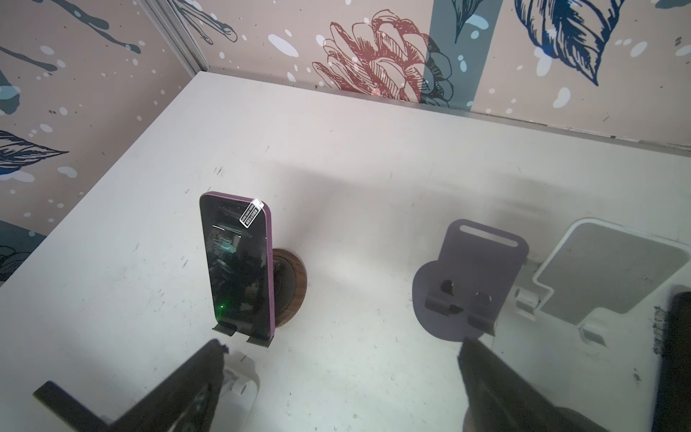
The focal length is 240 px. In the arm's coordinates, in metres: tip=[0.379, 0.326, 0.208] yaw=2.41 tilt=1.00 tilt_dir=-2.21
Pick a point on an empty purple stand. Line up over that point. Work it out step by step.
Empty purple stand: pixel (474, 269)
Where the gripper would land: (369, 360)
Error right in the image ≈ 0.096 m
Error up in the image ≈ 0.062 m
Image right, in the arm's axes = (cos(yaw), sin(yaw)) = (cos(2.41), sin(2.41)) = (-0.744, 0.668)
Image up, in the arm's axes = (-sin(yaw), cos(yaw)) = (-0.668, -0.744)
Move = error right × image right + error up × image up = 0.096 × (-0.744, 0.668) + 0.062 × (-0.668, -0.744) = (-0.113, 0.018) m
New position = tip + move = (0.379, 0.326) + (-0.113, 0.018) = (0.266, 0.344) m
Length of the move = √((-0.113)² + 0.018²) = 0.114 m
Lined up before moving (within 0.02 m)? 0.114 ≥ 0.02, so no
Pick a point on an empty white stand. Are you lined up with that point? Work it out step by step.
Empty white stand: pixel (605, 276)
Where the gripper would land: (369, 360)
Error right in the image ≈ 0.184 m
Error up in the image ≈ 0.051 m
Image right, in the arm's axes = (cos(yaw), sin(yaw)) = (cos(2.41), sin(2.41)) = (-0.744, 0.668)
Image up, in the arm's axes = (-sin(yaw), cos(yaw)) = (-0.668, -0.744)
Move = error right × image right + error up × image up = 0.184 × (-0.744, 0.668) + 0.051 × (-0.668, -0.744) = (-0.171, 0.085) m
New position = tip + move = (0.379, 0.326) + (-0.171, 0.085) = (0.208, 0.411) m
Length of the move = √((-0.171)² + 0.085²) = 0.191 m
Lined up (within 0.02 m)? 0.191 ≥ 0.02, so no
